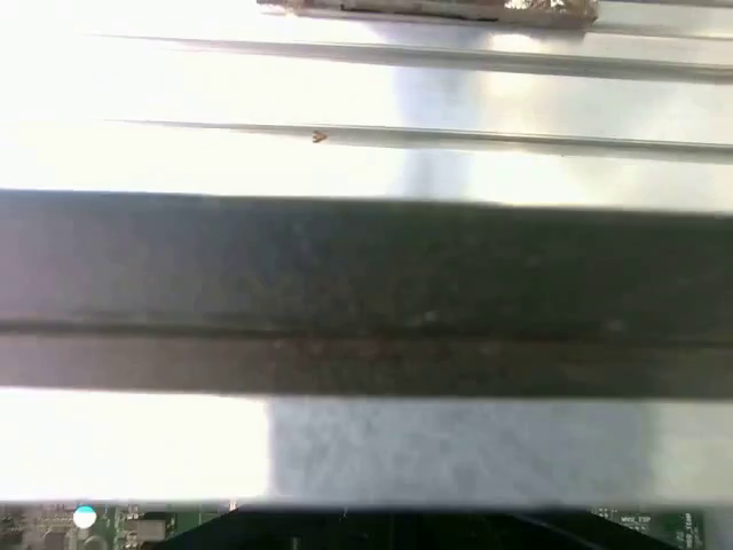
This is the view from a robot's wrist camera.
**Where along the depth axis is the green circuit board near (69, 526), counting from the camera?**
16.6 cm

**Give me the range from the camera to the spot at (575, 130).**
21.4 cm

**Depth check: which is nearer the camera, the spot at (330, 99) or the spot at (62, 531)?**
The spot at (62, 531)

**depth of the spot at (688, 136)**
21.5 cm

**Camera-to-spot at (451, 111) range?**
21.1 cm

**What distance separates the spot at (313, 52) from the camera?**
21.0 cm

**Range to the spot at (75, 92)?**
21.6 cm

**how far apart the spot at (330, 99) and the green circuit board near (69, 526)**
20.3 cm

